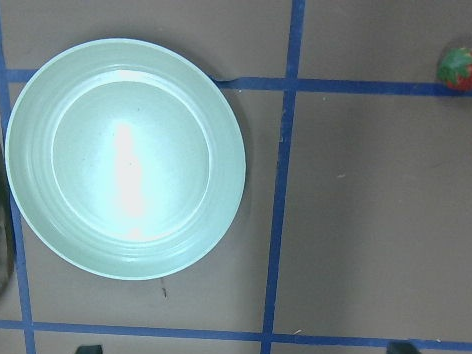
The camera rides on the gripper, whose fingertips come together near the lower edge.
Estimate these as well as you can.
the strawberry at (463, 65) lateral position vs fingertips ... Right 16.9 centimetres
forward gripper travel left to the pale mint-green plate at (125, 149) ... 25.2 centimetres
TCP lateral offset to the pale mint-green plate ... Left 8.9 centimetres
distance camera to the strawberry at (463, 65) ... 34.1 centimetres
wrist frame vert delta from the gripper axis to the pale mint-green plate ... Up 6.3 centimetres
